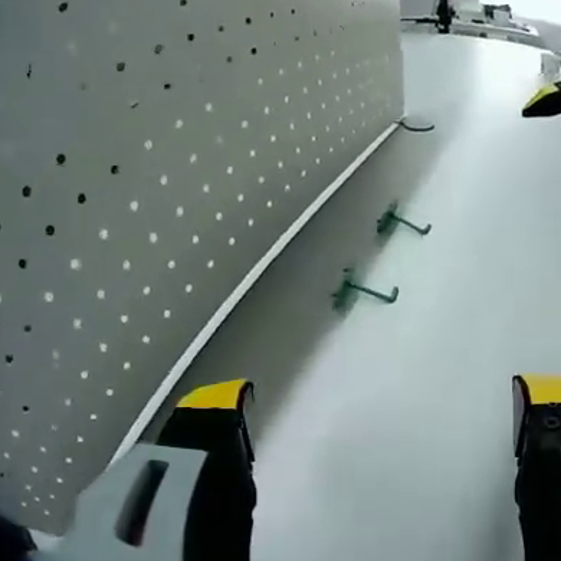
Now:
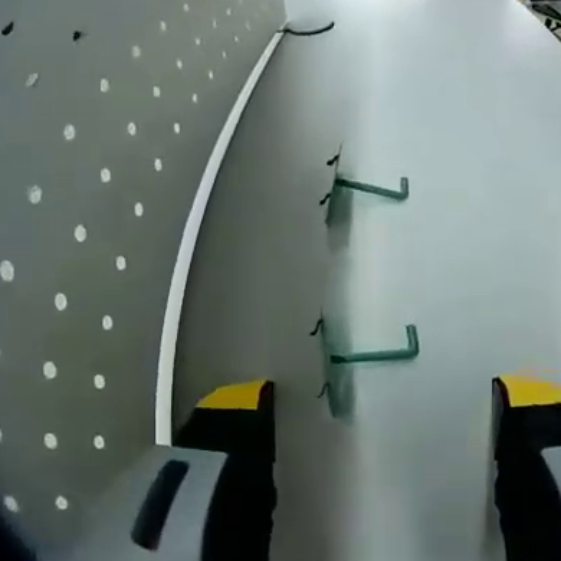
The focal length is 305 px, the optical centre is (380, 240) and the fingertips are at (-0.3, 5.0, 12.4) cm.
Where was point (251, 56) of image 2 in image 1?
[361, 138]
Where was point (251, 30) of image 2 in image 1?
[364, 111]
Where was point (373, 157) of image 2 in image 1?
[417, 209]
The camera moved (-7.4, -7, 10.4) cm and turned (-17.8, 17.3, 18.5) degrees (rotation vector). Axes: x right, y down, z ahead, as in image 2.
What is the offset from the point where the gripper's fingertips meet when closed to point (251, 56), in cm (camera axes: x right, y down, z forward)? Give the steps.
Same point in image 1: (361, 138)
Lens distortion: too large to triangulate
Depth by eye ≈ 20.6 cm
Right of the camera ≈ -10.9 cm
Down from the camera ≈ -15.5 cm
From the fingertips = (right, down, depth) - fingertips = (-10.9, -15.5, 20.6) - (-0.3, 5.0, 12.4) = (-10.6, -20.5, 8.2) cm
Between the fingers? no
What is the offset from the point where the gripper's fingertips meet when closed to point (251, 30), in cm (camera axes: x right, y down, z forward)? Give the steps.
Same point in image 1: (364, 111)
Lens distortion: too large to triangulate
Depth by eye ≈ 19.4 cm
Right of the camera ≈ -10.9 cm
Down from the camera ≈ -17.6 cm
From the fingertips = (right, down, depth) - fingertips = (-10.9, -17.6, 19.4) - (-0.3, 5.0, 12.4) = (-10.6, -22.6, 7.0) cm
Between the fingers? no
